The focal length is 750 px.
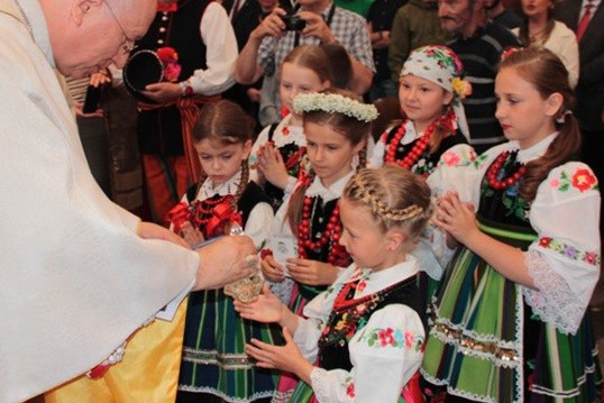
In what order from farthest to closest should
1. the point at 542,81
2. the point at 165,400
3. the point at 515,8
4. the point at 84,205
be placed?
the point at 515,8 > the point at 542,81 > the point at 165,400 > the point at 84,205

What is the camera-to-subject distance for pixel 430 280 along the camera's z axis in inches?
107

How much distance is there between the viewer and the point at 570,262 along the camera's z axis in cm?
216

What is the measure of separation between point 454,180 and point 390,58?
2.89 meters

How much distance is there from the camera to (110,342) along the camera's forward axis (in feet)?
5.31

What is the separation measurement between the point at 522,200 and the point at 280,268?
0.83 m

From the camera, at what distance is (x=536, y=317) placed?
230 cm

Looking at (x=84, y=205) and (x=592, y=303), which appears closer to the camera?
(x=84, y=205)

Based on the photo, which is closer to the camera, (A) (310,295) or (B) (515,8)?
(A) (310,295)

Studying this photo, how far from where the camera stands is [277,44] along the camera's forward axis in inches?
162

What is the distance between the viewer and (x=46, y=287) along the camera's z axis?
1.54 meters

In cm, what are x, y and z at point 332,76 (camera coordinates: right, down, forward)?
(13, -52, 312)

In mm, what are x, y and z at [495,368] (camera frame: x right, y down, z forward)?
(589, 508, 2302)

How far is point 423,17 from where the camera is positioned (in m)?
5.24

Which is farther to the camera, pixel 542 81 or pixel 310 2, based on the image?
pixel 310 2

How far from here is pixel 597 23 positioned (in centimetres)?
488

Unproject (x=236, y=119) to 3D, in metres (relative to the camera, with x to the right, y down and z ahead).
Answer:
(-0.24, -0.29, 2.68)

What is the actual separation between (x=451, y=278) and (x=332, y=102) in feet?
2.27

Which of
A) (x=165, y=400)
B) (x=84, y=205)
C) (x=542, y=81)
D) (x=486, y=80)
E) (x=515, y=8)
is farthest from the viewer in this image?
(x=515, y=8)

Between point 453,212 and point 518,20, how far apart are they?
3.12m

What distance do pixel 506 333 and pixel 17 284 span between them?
145 cm

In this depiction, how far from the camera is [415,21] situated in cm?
524

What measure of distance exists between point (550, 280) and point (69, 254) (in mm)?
1357
